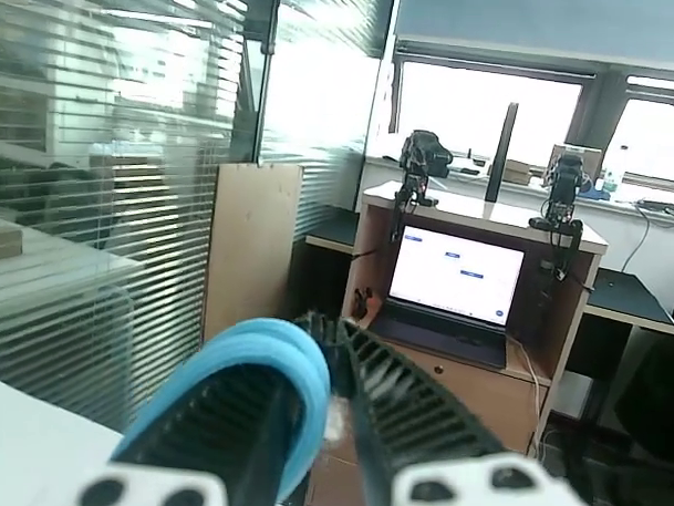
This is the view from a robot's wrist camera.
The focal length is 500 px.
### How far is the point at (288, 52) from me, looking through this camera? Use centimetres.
133 centimetres

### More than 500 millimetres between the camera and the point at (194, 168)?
yes

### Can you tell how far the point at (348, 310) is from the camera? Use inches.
48 inches

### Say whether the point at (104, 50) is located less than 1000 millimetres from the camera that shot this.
yes

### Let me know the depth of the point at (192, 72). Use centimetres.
101 centimetres

